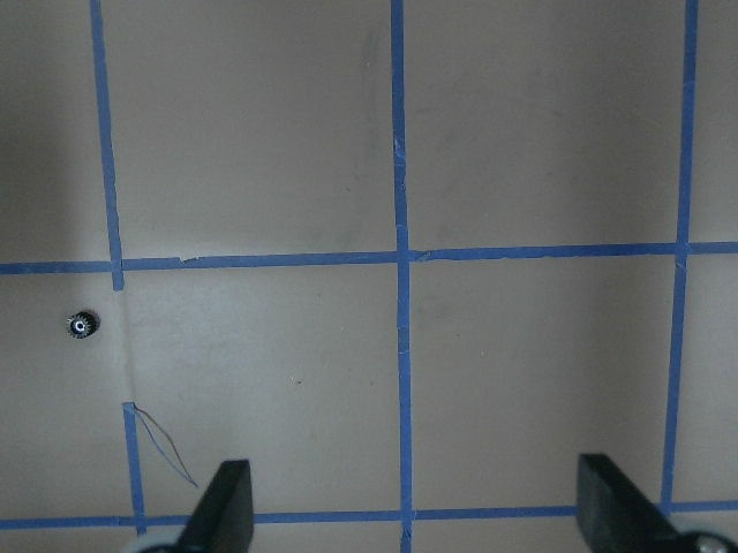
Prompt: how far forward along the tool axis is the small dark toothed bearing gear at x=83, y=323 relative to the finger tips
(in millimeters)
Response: 300 millimeters

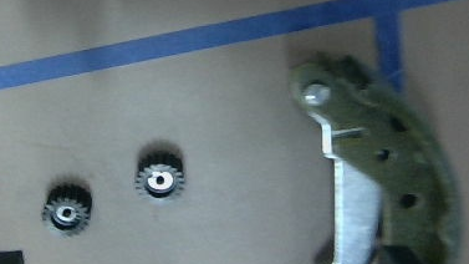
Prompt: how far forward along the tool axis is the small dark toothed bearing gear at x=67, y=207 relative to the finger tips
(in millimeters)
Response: 88 millimeters

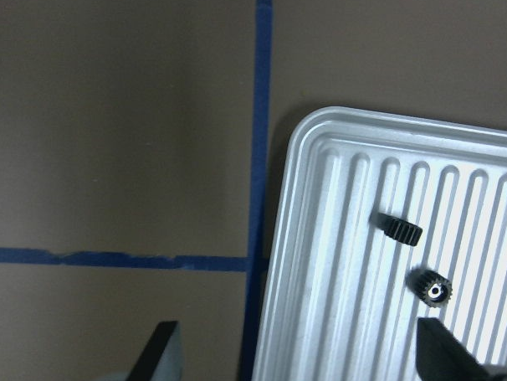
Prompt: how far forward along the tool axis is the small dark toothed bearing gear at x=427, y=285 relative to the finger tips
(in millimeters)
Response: 82 millimeters

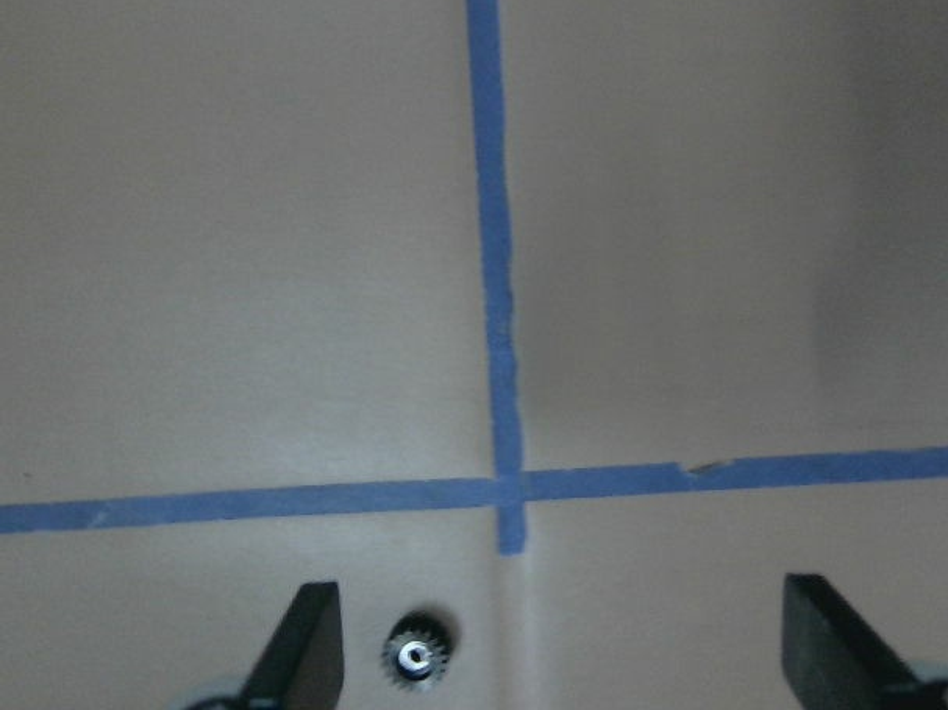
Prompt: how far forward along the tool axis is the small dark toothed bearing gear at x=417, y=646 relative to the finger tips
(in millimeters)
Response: 77 millimeters

